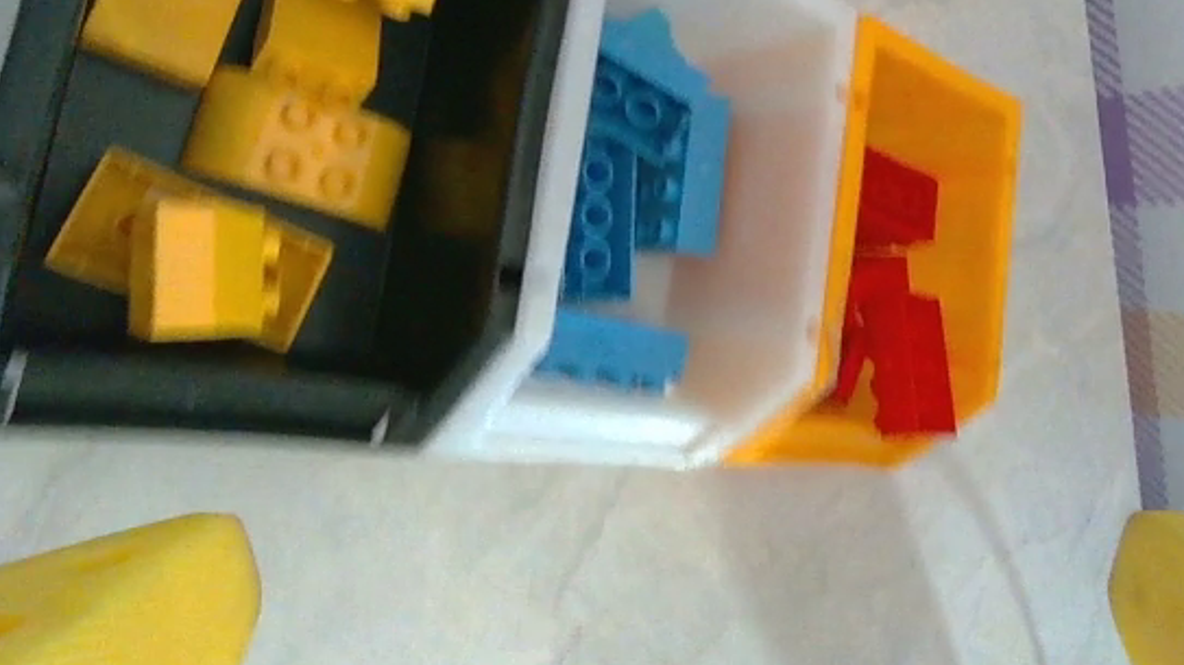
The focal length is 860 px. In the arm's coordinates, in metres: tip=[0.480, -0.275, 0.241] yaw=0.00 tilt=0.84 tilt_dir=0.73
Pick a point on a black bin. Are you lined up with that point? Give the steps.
Black bin: pixel (190, 391)
Where the gripper would land if it went straight down: (262, 403)
Offset right in the image ~ -0.018 m
Offset up in the image ~ 0.004 m
Image right, in the arm's axes = (cos(yaw), sin(yaw)) = (cos(0.00), sin(0.00)) = (1.000, 0.000)
Image up, in the arm's axes = (-sin(yaw), cos(yaw)) = (0.000, 1.000)
Move = offset right * image right + offset up * image up = -0.018 * (1.000, 0.000) + 0.004 * (0.000, 1.000) = (-0.018, 0.004) m
New position = tip + move = (0.480, -0.275) + (-0.018, 0.004) = (0.462, -0.271) m
Distance to move = sqrt((-0.018)**2 + 0.004**2) = 0.018 m
Lined up (within 0.02 m)? 0.018 < 0.02, so yes
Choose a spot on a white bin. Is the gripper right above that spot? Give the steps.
White bin: pixel (766, 144)
Where the gripper would land if it went straight down: (262, 403)
Offset right in the image ~ 0.176 m
Offset up in the image ~ 0.086 m
Image right, in the arm's axes = (cos(yaw), sin(yaw)) = (cos(0.00), sin(0.00)) = (1.000, 0.000)
Image up, in the arm's axes = (-sin(yaw), cos(yaw)) = (0.000, 1.000)
Move = offset right * image right + offset up * image up = 0.176 * (1.000, 0.000) + 0.086 * (0.000, 1.000) = (0.176, 0.086) m
New position = tip + move = (0.480, -0.275) + (0.176, 0.086) = (0.656, -0.189) m
Distance to move = sqrt(0.176**2 + 0.086**2) = 0.196 m
Lined up (within 0.02 m)? 0.196 >= 0.02, so no
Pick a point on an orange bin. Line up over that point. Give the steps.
Orange bin: pixel (951, 144)
Where the gripper would land if it went straight down: (262, 403)
Offset right in the image ~ 0.292 m
Offset up in the image ~ 0.097 m
Image right, in the arm's axes = (cos(yaw), sin(yaw)) = (cos(0.00), sin(0.00)) = (1.000, 0.000)
Image up, in the arm's axes = (-sin(yaw), cos(yaw)) = (0.000, 1.000)
Move = offset right * image right + offset up * image up = 0.292 * (1.000, 0.000) + 0.097 * (0.000, 1.000) = (0.292, 0.097) m
New position = tip + move = (0.480, -0.275) + (0.292, 0.097) = (0.772, -0.178) m
Distance to move = sqrt(0.292**2 + 0.097**2) = 0.308 m
Lined up already (within 0.02 m)? 0.308 >= 0.02, so no
